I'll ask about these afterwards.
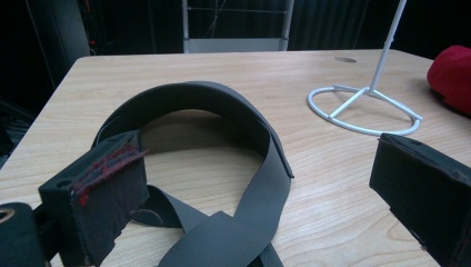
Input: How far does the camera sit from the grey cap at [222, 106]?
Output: 18.5 cm
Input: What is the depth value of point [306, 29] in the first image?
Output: 231.3 cm
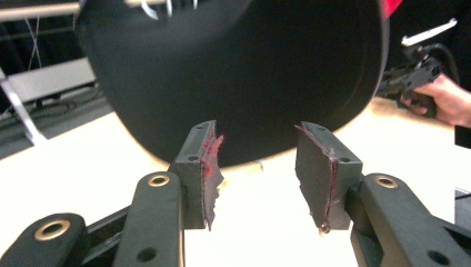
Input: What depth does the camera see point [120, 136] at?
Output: 45.6 cm
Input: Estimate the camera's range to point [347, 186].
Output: 7.7 cm
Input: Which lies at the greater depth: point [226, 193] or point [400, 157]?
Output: point [400, 157]
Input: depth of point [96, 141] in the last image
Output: 44.1 cm
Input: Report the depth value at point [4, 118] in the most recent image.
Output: 165.9 cm
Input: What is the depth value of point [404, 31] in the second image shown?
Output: 111.0 cm
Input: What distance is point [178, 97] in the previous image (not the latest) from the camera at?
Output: 18.4 cm
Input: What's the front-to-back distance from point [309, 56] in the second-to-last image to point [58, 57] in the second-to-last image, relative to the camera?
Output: 68.3 cm
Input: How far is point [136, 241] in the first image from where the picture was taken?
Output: 14.3 cm
